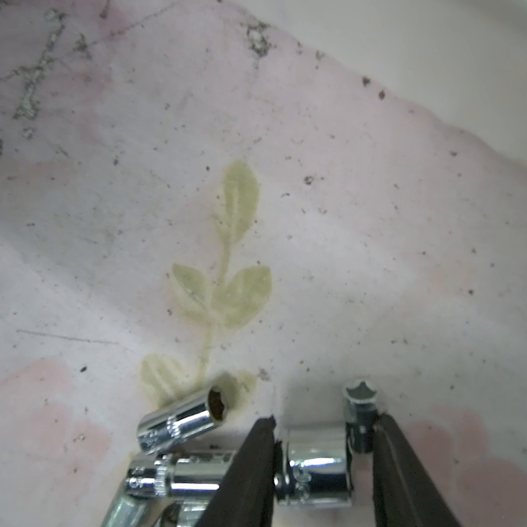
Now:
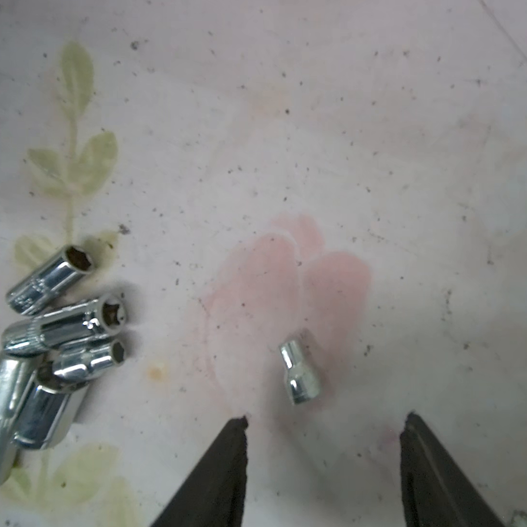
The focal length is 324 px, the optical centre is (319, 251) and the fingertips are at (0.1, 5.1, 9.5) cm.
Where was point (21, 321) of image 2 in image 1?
[145, 460]
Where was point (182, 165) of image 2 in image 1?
[340, 322]
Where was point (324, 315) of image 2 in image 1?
[475, 525]
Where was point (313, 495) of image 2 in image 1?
out of view
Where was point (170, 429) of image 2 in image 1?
out of view
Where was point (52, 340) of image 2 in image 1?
[179, 493]
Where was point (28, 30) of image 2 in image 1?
[194, 137]
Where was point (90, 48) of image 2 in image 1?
[258, 172]
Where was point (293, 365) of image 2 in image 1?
out of view
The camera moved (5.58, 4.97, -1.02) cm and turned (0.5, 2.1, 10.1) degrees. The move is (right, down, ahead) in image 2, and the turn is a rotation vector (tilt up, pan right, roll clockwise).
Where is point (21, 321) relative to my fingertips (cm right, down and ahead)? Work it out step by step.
Match in image 1: (145, 460)
Lens distortion: small
With the camera's turn undone = (145, 460) rotated by (-0.5, -2.1, -10.1) degrees = (169, 497)
Shift in y = 497 − 321 = 176 px
Pixels from centre = 497 − 251 = 246 px
Depth = (focal length × move down − pixels from centre × move ahead) ÷ shift = (324 × 4.97 − 246 × (-1.02)) ÷ 176 = (1610.28 − (-250.92)) ÷ 176 = 1861.2 ÷ 176 = 10.6 cm
Right of the camera ≈ -9.8 cm
Down from the camera ≈ 2.1 cm
Offset = (right, down, depth) − fingertips = (-9.8, 2.1, 10.6) − (0.1, 5.1, 9.5) = (-9.9, -3.0, 1.1) cm
Between the fingers? no
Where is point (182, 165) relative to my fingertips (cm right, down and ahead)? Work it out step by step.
Match in image 1: (340, 322)
Lens distortion: small
With the camera's turn undone = (340, 322) rotated by (-0.5, -2.1, -10.1) degrees = (341, 321)
Shift in x = 341 − 182 = 159 px
Pixels from centre = 341 − 319 = 22 px
Depth = (focal length × move right − pixels from centre × move ahead) ÷ shift = (324 × 5.58 − 22 × (-1.02)) ÷ 159 = (1807.92 − (-22.44)) ÷ 159 = 1830.36 ÷ 159 = 11.5 cm
Right of the camera ≈ -4.9 cm
Down from the camera ≈ -2.9 cm
Offset = (right, down, depth) − fingertips = (-4.9, -2.9, 11.5) − (0.1, 5.1, 9.5) = (-5.0, -8.0, 2.0) cm
Between the fingers? no
